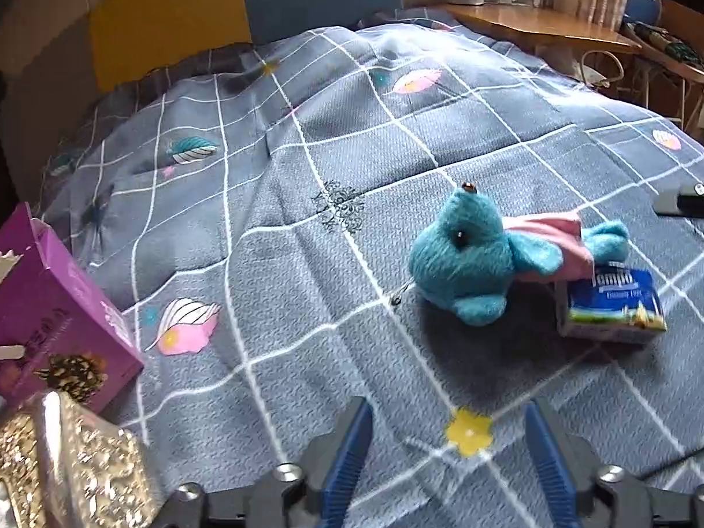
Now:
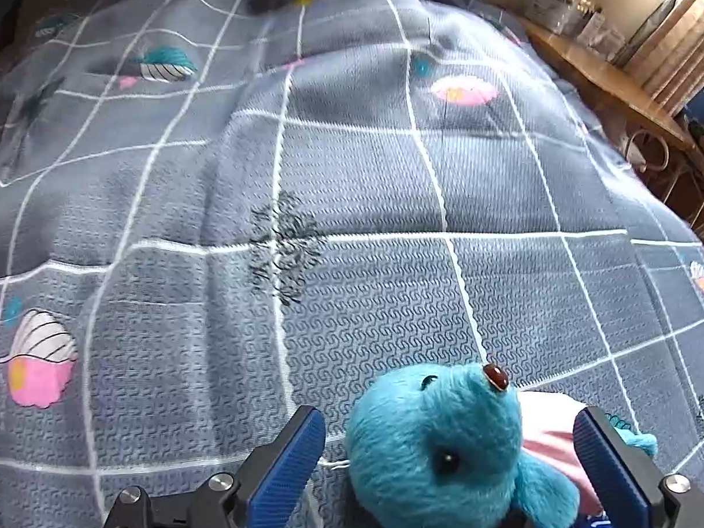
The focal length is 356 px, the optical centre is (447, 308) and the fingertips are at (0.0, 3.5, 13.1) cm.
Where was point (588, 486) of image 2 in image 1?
[569, 247]
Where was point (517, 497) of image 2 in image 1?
[514, 253]
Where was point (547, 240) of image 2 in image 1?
[512, 149]
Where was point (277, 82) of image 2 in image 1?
[288, 126]
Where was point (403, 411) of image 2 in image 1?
[431, 228]
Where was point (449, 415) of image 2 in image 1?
[451, 213]
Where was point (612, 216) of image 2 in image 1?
[560, 119]
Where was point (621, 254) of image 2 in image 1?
[575, 140]
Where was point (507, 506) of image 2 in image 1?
[510, 259]
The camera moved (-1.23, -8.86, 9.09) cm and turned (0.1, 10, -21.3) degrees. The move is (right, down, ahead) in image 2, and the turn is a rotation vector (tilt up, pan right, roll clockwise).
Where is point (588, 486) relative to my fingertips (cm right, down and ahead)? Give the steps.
In image 1: (569, 247)
Lens distortion: too large to triangulate
Depth by eye ~ 12.6 cm
Right of the camera ~ 5.8 cm
Down from the camera ~ 7.3 cm
From the fingertips = (right, down, depth) - fingertips = (5.8, 7.3, 12.6) - (0.0, 3.5, 13.1) = (5.8, 3.8, -0.5) cm
If I closed now, would that point be between the fingertips? no
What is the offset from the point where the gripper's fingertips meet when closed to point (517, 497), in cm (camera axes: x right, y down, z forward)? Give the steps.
In image 1: (514, 253)
Lens distortion: too large to triangulate
Depth by eye ~ 11.2 cm
Right of the camera ~ 2.5 cm
Down from the camera ~ 6.7 cm
From the fingertips = (right, down, depth) - fingertips = (2.5, 6.7, 11.2) - (0.0, 3.5, 13.1) = (2.5, 3.2, -1.9) cm
If I closed now, would that point be between the fingertips? no
